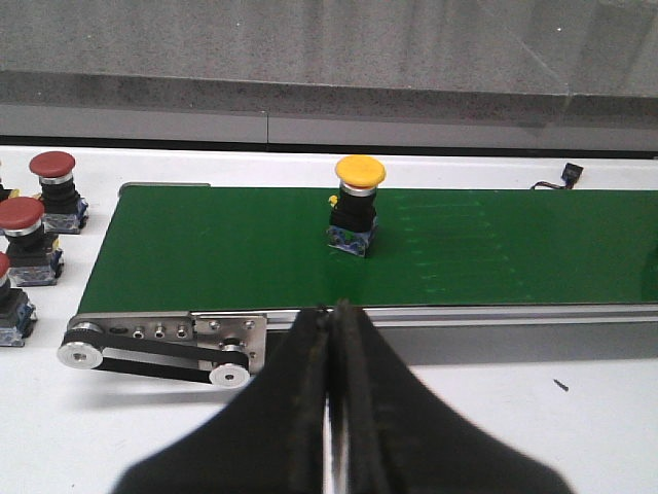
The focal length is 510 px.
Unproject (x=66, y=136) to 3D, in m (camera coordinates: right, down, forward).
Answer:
(-0.320, -0.109, 0.621)

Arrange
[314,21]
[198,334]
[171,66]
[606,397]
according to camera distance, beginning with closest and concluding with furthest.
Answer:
[198,334], [606,397], [171,66], [314,21]

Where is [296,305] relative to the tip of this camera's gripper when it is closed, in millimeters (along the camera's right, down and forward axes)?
(-24, 24, 250)

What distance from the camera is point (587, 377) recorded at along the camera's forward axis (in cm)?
42.9

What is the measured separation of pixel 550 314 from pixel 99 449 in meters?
0.338

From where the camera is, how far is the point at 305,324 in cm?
10.0

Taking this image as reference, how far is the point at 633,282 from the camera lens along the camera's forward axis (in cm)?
42.2

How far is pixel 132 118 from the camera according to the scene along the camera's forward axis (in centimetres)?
61.4

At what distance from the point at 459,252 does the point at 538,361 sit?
0.384ft

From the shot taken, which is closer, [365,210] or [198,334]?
[198,334]

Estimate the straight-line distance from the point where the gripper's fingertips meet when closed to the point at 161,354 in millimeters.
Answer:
257

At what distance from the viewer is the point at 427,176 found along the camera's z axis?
64.3cm

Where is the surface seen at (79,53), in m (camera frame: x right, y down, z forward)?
(-0.295, -0.204, 0.604)

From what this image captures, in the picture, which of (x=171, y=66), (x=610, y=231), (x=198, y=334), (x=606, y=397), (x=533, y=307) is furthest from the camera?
(x=171, y=66)

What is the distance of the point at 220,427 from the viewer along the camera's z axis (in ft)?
0.212

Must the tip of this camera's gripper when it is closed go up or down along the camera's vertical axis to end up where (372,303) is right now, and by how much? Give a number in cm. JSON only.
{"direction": "down", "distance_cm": 2.4}

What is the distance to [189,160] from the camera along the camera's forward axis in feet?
2.047

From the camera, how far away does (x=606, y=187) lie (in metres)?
0.654

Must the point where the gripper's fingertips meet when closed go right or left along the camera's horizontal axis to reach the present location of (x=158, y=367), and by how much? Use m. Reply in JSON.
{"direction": "left", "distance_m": 0.119}

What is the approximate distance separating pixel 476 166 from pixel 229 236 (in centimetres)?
38.6

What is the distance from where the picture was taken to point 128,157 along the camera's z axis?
0.614m

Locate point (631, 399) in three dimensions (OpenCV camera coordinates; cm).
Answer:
(24.6, 14.2, 41.7)

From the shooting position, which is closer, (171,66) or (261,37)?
(171,66)

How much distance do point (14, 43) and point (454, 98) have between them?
0.532 metres

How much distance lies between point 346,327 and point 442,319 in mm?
301

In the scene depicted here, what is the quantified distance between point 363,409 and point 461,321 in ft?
1.093

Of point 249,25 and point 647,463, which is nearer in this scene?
point 647,463
